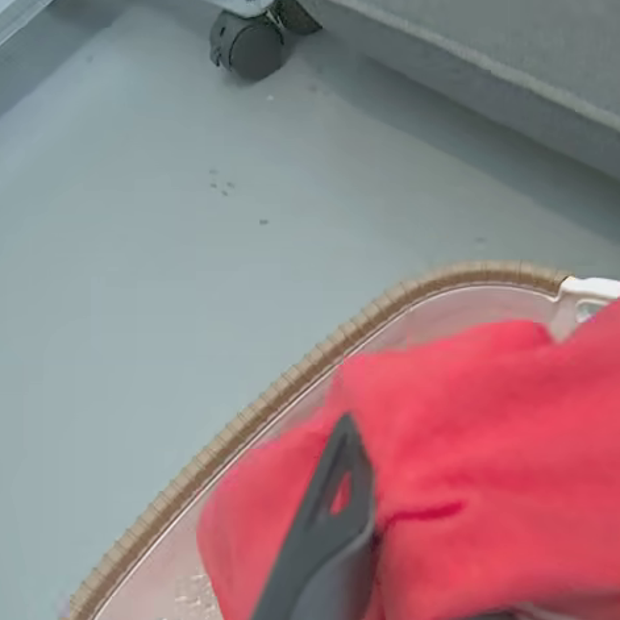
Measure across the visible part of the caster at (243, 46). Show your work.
True size ≈ 6.2 cm
Opposite edges: (210, 43), (283, 51)
Apparent size = √((283 − 210)² + (51 − 43)²) = 73 px
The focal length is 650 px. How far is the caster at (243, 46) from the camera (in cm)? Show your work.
Depth = focal length × true size ÷ apparent size = 650 × 6.2 ÷ 73 = 55.2 cm
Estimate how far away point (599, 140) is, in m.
0.379
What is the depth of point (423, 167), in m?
0.502
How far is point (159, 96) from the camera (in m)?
0.579
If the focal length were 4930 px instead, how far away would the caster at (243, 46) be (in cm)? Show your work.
Depth = focal length × true size ÷ apparent size = 4930 × 6.2 ÷ 73 = 418.7 cm
